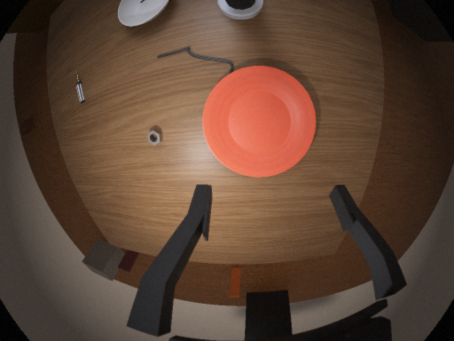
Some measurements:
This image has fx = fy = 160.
Straight-line distance, gripper fingertips to the spot at pixel [120, 160]? Answer in millimeters. Number only. 449
Euclidean distance, fingertips → the nut? Answer in millimeters. Number only. 334
left or right of the jaws: the spot at pixel [213, 59] left
What left-right shift would put the TCP in line with the spot at pixel [340, 104]? Answer in millimeters. 211 to the right
Figure out the distance from the fingertips to the plate at [259, 121]. Answer in millimeters. Number only. 240
